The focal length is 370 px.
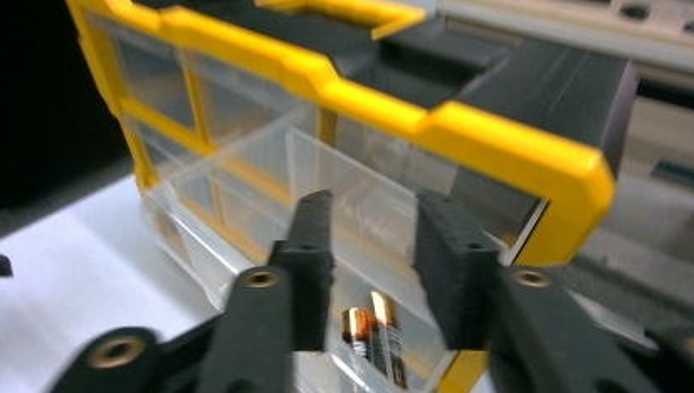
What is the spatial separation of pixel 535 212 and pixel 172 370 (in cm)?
13.3

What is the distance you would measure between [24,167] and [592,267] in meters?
2.030

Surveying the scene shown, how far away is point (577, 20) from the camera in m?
1.045

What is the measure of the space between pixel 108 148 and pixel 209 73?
5.063 feet

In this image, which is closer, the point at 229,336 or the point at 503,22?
the point at 229,336

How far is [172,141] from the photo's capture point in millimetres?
320

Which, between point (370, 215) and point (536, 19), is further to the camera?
point (536, 19)

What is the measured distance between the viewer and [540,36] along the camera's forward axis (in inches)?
43.47

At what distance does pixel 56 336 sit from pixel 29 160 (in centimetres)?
121.8

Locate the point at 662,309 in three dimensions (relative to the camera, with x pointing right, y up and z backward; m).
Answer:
(1.018, -0.366, -1.175)

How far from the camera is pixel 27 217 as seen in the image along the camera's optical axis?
1302 millimetres

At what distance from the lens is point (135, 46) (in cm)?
29.3

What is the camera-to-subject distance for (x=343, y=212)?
0.625ft

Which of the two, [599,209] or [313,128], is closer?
[599,209]

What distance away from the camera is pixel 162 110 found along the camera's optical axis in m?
0.319

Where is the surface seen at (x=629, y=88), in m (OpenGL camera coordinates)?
(0.155, 0.060, -0.201)

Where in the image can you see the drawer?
(241, 215)

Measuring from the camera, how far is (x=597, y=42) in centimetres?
104.7
